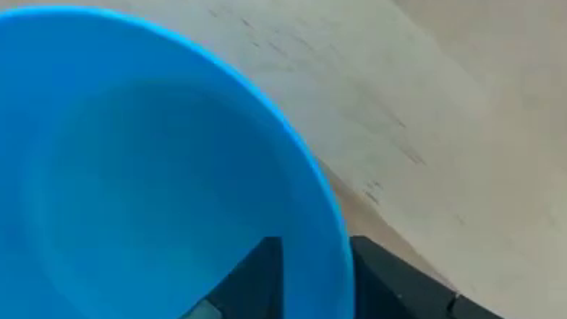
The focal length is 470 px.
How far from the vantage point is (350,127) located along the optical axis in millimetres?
133

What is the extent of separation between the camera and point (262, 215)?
0.140m

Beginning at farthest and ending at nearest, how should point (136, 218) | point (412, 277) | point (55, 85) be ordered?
point (136, 218) → point (55, 85) → point (412, 277)

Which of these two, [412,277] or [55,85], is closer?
[412,277]

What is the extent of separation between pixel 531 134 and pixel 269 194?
0.073 m

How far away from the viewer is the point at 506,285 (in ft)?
0.444

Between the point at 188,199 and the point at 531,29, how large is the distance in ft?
0.344

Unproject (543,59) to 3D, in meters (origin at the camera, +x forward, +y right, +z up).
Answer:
(0.122, 0.066, 0.025)

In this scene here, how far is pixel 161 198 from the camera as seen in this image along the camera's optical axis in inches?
5.71

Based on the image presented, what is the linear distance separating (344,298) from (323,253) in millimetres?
28

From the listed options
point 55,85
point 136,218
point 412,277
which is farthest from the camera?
point 136,218

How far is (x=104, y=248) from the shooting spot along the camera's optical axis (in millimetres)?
150

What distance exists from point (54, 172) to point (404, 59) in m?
0.108

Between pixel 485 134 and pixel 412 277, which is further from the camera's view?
pixel 485 134

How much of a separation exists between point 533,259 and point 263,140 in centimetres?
8.3

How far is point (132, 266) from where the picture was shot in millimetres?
151

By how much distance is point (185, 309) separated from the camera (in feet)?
0.499

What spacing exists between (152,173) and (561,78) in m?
0.116

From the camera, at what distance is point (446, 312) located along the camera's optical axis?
0.069 meters

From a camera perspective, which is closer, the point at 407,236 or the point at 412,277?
the point at 412,277

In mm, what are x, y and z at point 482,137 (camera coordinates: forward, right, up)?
(128, 54, 6)

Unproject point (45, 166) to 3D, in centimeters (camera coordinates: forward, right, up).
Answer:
(14.2, -7.2, -0.2)

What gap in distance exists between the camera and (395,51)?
0.417 ft
